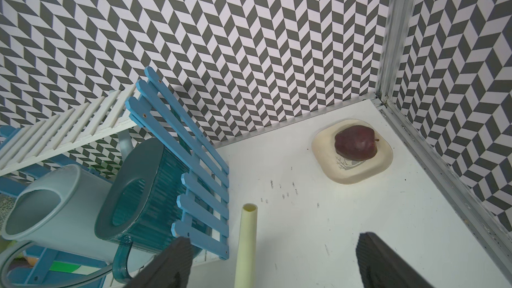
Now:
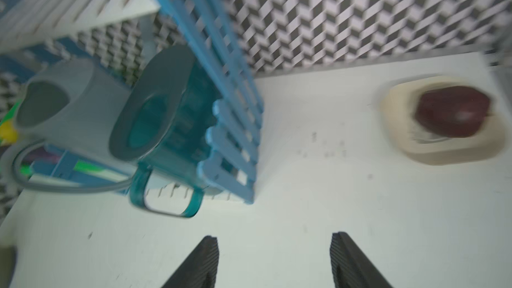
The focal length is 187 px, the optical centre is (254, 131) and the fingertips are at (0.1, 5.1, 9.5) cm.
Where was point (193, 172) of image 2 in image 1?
[169, 239]
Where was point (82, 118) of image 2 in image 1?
[70, 214]
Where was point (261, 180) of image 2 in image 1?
[233, 233]
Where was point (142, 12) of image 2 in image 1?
[124, 129]
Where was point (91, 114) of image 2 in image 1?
[78, 209]
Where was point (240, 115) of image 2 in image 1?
[206, 181]
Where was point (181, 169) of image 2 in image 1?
[160, 242]
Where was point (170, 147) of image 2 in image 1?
[147, 219]
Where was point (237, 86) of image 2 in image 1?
[200, 159]
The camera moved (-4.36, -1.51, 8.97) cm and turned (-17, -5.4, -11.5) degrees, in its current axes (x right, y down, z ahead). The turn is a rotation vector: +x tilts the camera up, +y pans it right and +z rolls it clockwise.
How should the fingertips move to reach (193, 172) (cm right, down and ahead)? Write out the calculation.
Same point in image 1: (169, 239)
Lens distortion: small, but non-square pixels can throw off triangulation
Depth ≈ 25.9 cm
Right of the camera ≈ -8.6 cm
Down from the camera ≈ 5.3 cm
From the fingertips = (right, down, depth) - fingertips = (-8.6, 5.3, 25.9) - (0.1, 5.1, 9.5) = (-8.7, 0.2, 16.4) cm
If I closed now, would that point be between the fingertips? no
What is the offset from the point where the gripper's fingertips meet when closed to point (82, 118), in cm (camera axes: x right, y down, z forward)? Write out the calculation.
Same point in image 1: (70, 214)
Lens distortion: small
With the camera's turn undone = (70, 214) rotated by (17, 5.4, 11.5) degrees = (104, 119)
Disparity in x = 104 - 82 = 22 px
Pixels from centre = 104 - 254 = -150 px
Depth = (focal length × move right - pixels from centre × move ahead) / disparity = (187 × (-4.36) - (-150) × 8.97) / 22 = (-815.32 - (-1345.5)) / 22 = 530.18 / 22 = 24.1 cm
Right of the camera ≈ -22.4 cm
Down from the camera ≈ -1.6 cm
From the fingertips = (right, down, depth) - fingertips = (-22.4, -1.6, 24.1) - (0.1, 5.1, 9.5) = (-22.5, -6.7, 14.6) cm
If I closed now, would that point be between the fingertips? no
